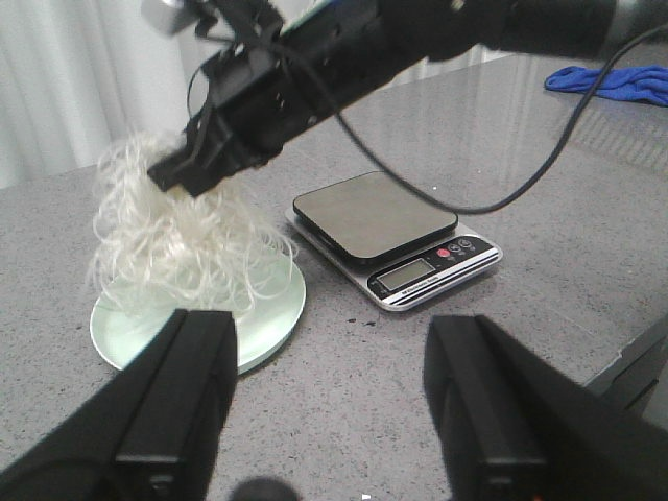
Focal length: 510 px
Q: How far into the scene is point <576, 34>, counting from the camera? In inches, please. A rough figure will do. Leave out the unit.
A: 12
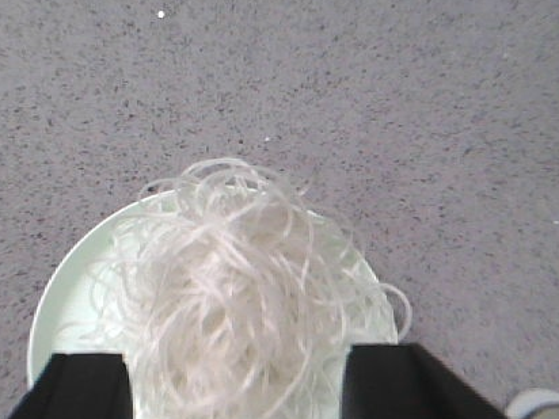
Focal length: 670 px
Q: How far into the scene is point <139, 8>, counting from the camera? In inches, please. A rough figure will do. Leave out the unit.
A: 19
